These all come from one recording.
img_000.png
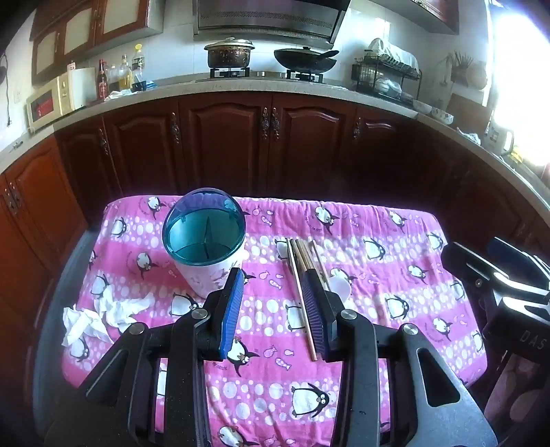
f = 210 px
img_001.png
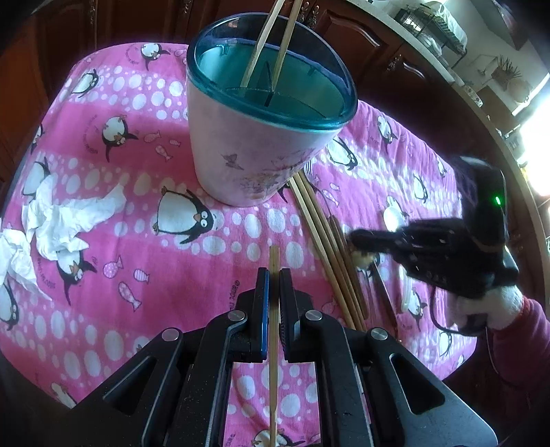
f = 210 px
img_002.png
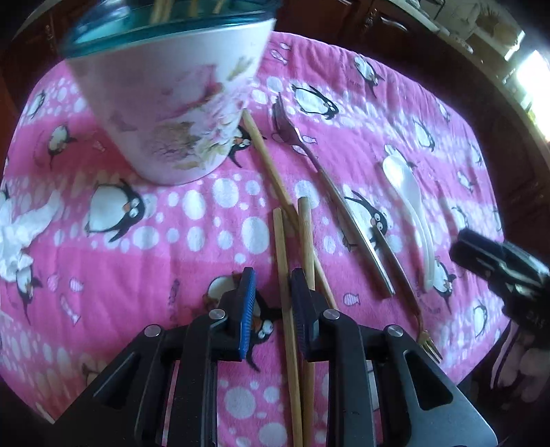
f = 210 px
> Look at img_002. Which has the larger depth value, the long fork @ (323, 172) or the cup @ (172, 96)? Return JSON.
{"result": "long fork"}
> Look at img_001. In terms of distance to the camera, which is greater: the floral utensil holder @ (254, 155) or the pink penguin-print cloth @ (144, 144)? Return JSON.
{"result": "pink penguin-print cloth"}
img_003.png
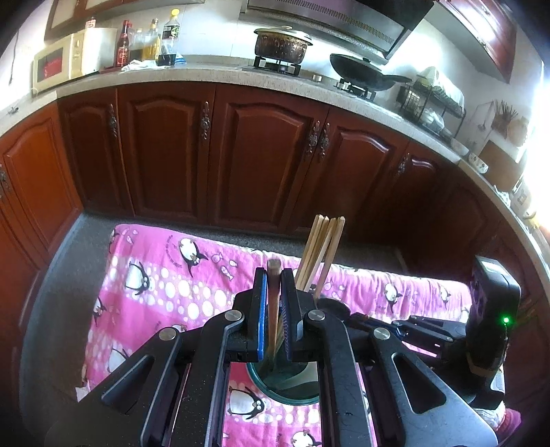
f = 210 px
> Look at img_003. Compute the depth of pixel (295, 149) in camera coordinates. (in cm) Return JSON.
{"result_cm": 76.9}
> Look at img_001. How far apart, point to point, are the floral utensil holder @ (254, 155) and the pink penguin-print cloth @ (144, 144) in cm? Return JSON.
{"result_cm": 14.2}
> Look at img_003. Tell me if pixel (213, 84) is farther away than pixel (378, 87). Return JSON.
{"result": false}
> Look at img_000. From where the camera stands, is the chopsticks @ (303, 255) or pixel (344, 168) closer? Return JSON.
{"result": "chopsticks @ (303, 255)"}
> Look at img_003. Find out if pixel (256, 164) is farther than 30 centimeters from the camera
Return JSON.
{"result": true}
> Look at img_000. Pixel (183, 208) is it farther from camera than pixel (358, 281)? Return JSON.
{"result": false}
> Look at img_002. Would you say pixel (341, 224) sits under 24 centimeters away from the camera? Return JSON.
{"result": true}
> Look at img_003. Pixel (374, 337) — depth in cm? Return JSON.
{"result_cm": 6.3}
